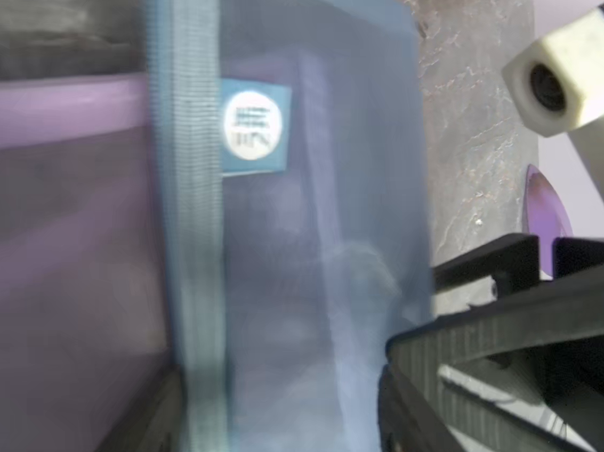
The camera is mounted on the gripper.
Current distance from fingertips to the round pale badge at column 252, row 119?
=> 7.1 cm away.
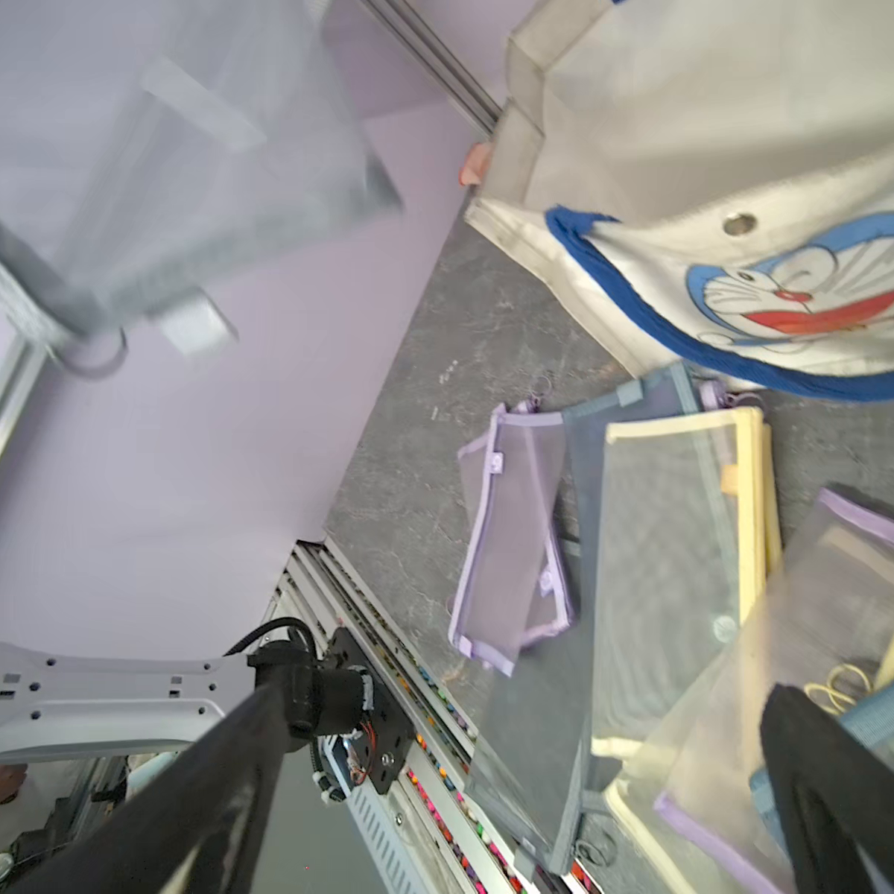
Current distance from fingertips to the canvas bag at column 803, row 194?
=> 17.8 cm away.
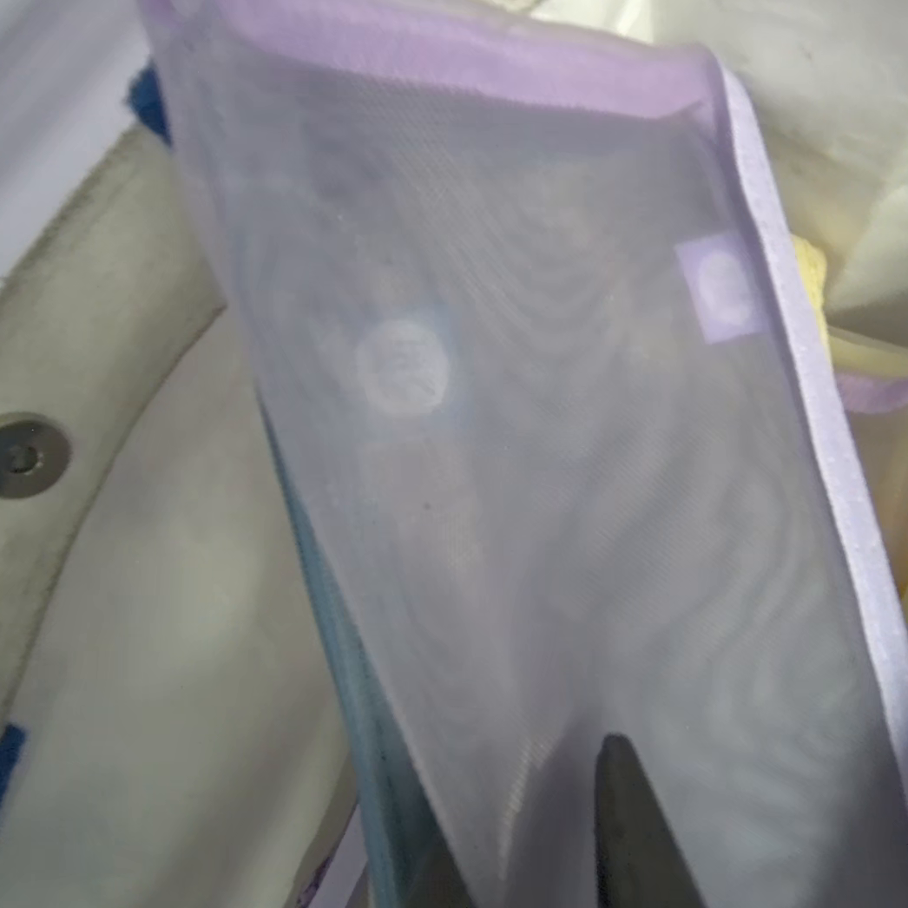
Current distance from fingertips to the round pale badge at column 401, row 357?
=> 6.8 cm away.
